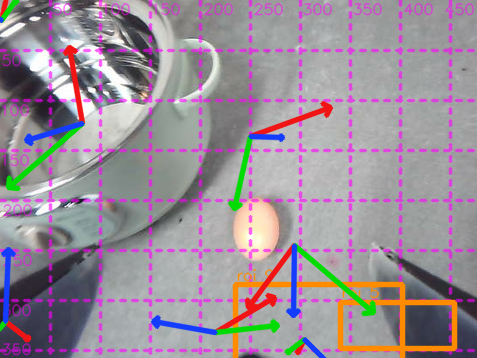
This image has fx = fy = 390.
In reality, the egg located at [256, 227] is 43mm wide.
